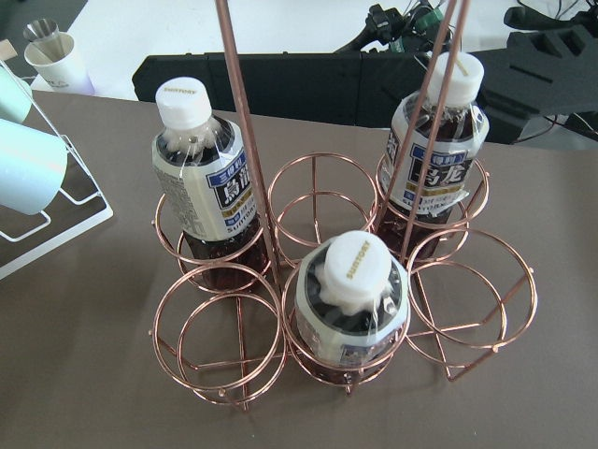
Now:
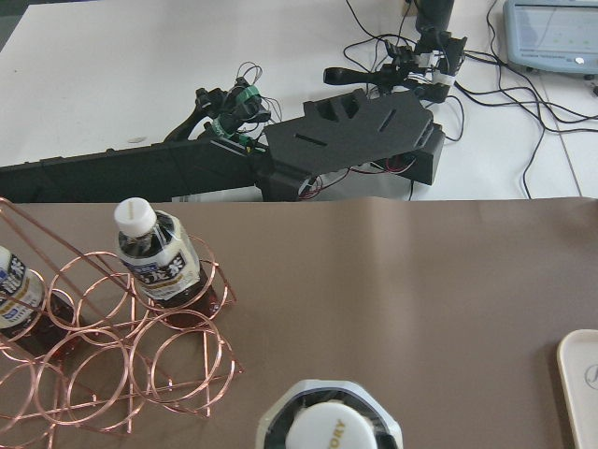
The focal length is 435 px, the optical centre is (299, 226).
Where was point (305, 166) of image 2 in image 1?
[530, 102]
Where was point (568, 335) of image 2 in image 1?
out of view
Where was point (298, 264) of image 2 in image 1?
[524, 217]
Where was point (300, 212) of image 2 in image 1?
[519, 157]
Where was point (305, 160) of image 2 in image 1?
[528, 95]
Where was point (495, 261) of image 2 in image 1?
out of view
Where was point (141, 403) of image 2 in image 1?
hidden
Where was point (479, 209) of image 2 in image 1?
out of view
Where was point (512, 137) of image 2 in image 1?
out of view
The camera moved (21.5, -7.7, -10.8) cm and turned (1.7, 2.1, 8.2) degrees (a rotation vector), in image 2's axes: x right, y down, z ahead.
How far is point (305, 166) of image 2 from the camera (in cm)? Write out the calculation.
Same point in image 1: (530, 102)
Lens distortion: small
With the camera's turn undone = (530, 102) rotated by (-1.7, -2.1, -8.2) degrees = (490, 88)
Parallax in x = 490 - 305 = 185 px
Pixels from centre = 490 - 299 = 191 px
Depth = (focal length * move right - pixels from centre * move ahead) / parallax = (435 * 21.5 - 191 * (-10.8)) / 185 = (9352.5 - (-2062.8)) / 185 = 11415.3 / 185 = 61.7 cm
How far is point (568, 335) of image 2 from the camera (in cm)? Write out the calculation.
Same point in image 1: out of view, so can't triangulate
Depth: about 48.7 cm
